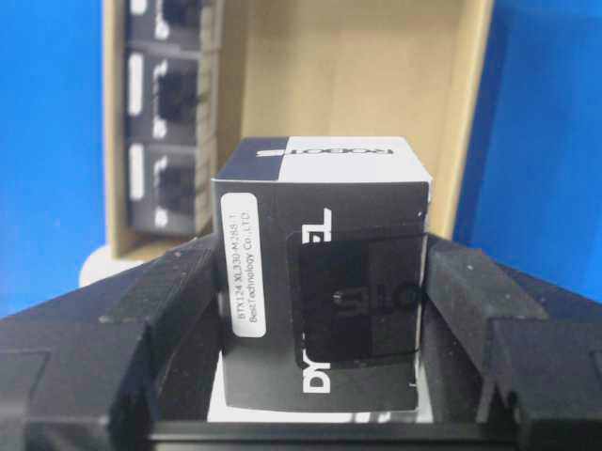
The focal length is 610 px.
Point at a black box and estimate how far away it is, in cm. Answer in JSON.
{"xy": [295, 206], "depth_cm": 13.1}
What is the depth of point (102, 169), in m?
0.46
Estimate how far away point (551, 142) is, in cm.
42.1
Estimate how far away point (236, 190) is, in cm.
13.1
